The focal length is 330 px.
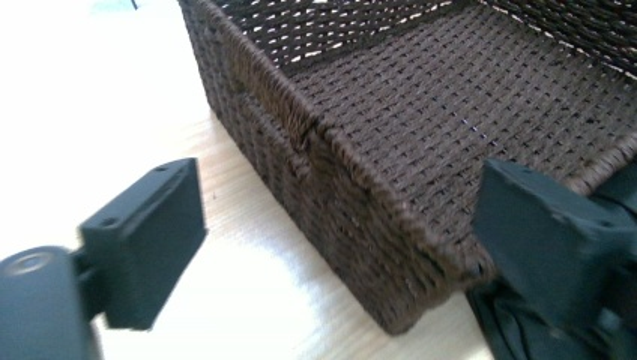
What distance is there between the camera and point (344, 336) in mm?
205

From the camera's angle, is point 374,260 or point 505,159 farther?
point 505,159

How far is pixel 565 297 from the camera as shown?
0.219ft

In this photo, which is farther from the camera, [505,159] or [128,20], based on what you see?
[128,20]

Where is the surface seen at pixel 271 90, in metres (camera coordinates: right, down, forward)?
(-0.024, -0.045, 0.164)

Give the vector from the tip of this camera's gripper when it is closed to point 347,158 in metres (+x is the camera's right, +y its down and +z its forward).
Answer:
(0.002, -0.011, 0.021)

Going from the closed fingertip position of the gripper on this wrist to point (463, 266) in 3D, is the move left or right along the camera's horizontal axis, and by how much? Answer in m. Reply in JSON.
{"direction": "right", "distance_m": 0.041}

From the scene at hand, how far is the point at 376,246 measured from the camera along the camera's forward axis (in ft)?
0.505

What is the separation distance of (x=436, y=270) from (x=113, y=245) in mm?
107

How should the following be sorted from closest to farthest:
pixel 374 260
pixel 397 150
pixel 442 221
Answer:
pixel 374 260
pixel 442 221
pixel 397 150

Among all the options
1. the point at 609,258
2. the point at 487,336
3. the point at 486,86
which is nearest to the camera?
the point at 609,258

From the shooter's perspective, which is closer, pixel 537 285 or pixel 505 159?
pixel 537 285

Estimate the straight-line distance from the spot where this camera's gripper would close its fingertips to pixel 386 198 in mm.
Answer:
22

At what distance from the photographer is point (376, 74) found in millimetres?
339

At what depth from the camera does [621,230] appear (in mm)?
60

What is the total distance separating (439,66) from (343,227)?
25.7 cm

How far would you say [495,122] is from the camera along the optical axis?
307mm

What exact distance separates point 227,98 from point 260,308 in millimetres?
150

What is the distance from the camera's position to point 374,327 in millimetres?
209

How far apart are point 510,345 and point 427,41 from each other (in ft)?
1.038

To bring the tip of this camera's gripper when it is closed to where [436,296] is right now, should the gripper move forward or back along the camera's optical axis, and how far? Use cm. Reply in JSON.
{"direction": "forward", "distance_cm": 2.3}

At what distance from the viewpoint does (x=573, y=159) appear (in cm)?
28.8

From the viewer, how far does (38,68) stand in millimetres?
330

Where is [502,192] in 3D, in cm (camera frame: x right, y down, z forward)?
(4.8, 0.3, 8.4)

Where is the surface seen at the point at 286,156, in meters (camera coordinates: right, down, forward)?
(-0.019, -0.014, 0.192)

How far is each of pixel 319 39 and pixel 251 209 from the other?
189 millimetres

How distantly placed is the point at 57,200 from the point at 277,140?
0.189m
